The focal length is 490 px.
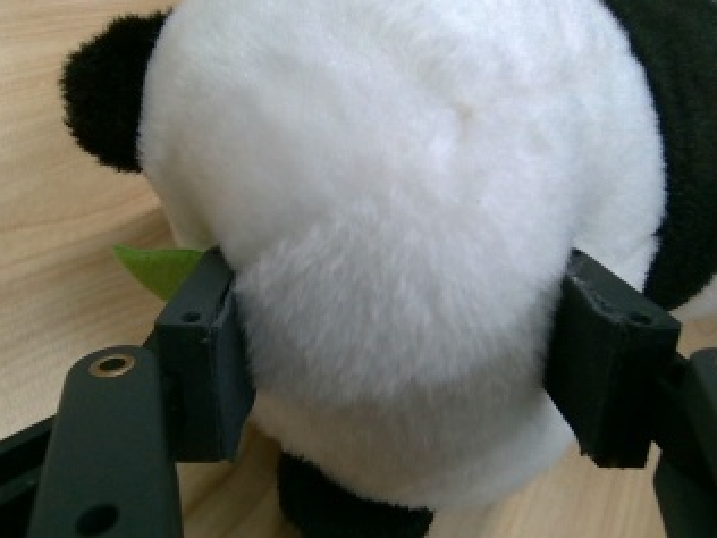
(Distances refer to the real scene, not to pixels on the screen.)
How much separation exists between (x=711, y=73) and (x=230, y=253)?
111 mm

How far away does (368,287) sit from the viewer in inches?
3.56

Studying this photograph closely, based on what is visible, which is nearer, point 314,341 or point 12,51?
point 314,341

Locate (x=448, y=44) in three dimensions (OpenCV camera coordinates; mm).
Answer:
(16, -41, 91)

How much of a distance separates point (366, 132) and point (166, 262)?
0.165 ft

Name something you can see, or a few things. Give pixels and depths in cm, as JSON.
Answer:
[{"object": "green scrap", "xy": [157, 269], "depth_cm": 10.8}]

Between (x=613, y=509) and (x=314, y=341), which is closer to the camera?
(x=314, y=341)

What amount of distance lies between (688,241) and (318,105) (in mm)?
82

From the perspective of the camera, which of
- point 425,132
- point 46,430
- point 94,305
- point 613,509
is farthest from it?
point 613,509

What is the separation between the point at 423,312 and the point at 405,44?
0.163 ft

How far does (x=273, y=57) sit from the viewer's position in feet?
0.305

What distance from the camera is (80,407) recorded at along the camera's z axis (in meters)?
0.060

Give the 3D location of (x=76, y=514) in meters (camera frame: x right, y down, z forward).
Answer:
(-0.027, 0.023, 0.045)

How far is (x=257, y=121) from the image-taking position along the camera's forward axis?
0.304 feet

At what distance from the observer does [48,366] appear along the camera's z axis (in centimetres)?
11.7

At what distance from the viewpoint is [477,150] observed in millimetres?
91

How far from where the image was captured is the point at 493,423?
0.103 metres

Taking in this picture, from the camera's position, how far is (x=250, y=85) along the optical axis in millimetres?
93
